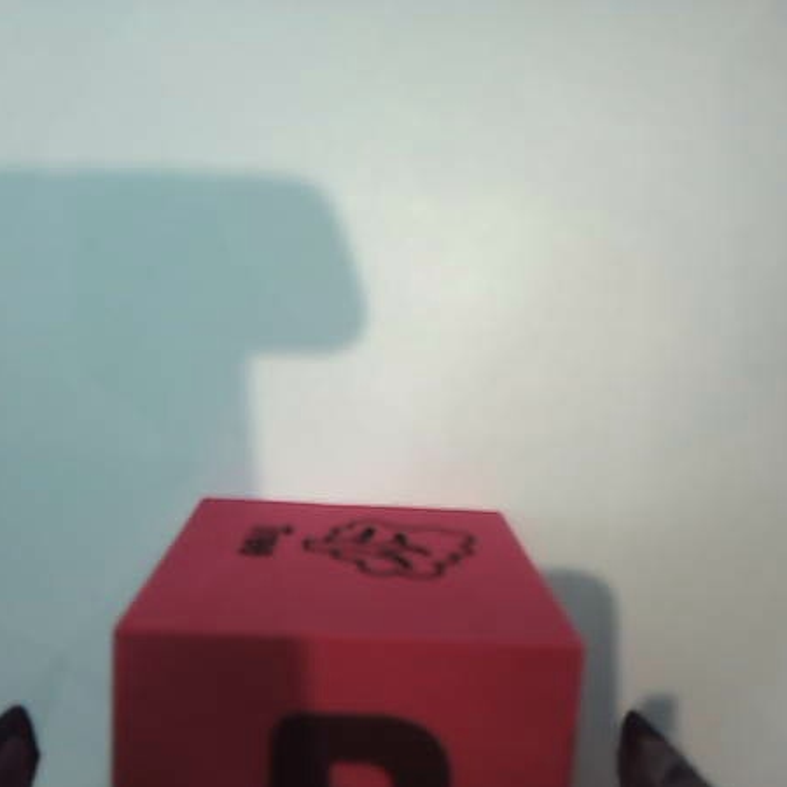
[request] Do the fingers need to come up or go down in the wrist cam's view to aim at the block?
[reply] It's up.
